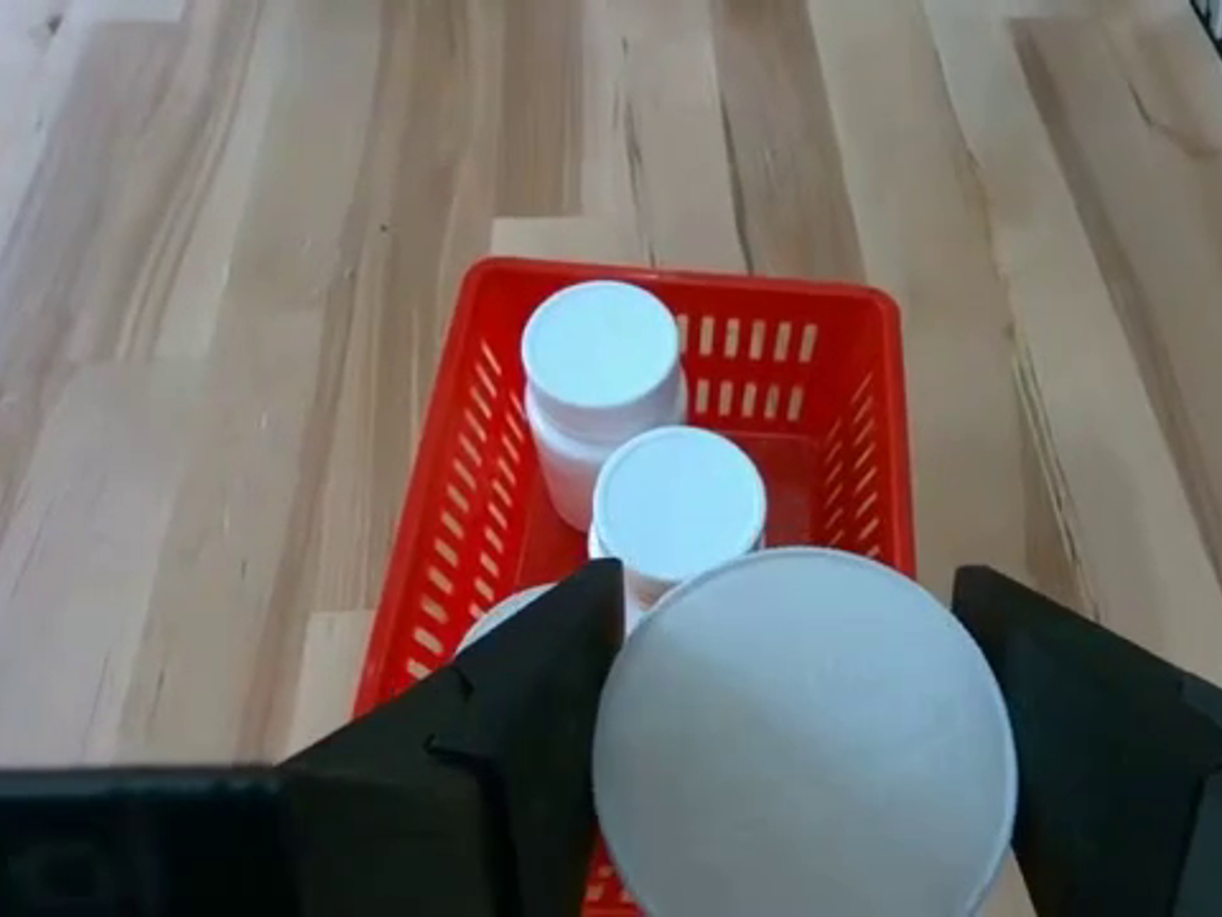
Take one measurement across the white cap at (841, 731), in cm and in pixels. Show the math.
Actual size ≈ 3.9 cm
Endpoints: (596, 731), (1011, 731)
Apparent size = 1011 − 596 = 415 px
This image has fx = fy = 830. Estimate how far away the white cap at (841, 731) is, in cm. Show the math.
Depth = focal length × actual size / apparent size = 830 × 3.9 / 415 = 7.8 cm
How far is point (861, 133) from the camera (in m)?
0.327
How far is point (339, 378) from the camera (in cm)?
26.2
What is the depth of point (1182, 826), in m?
0.063
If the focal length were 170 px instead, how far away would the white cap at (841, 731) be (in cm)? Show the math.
Depth = focal length × actual size / apparent size = 170 × 3.9 / 415 = 1.6 cm
